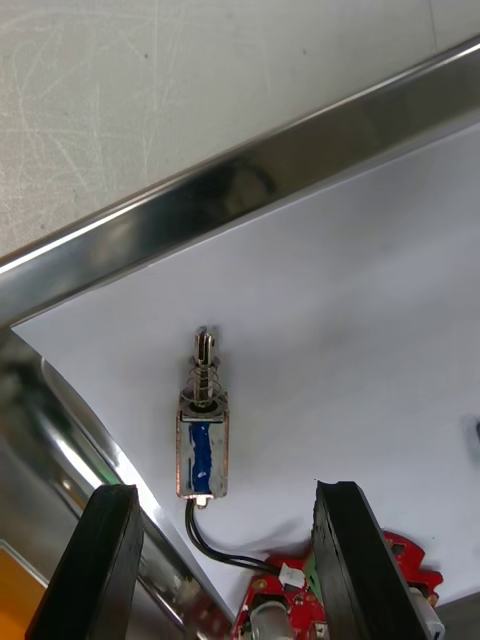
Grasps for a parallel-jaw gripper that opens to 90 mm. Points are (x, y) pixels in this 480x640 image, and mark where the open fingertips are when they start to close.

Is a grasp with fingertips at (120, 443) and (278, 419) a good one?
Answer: Yes

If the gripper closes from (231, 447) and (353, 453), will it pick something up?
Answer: No

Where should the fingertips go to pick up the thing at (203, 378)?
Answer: [[141, 417], [262, 418]]

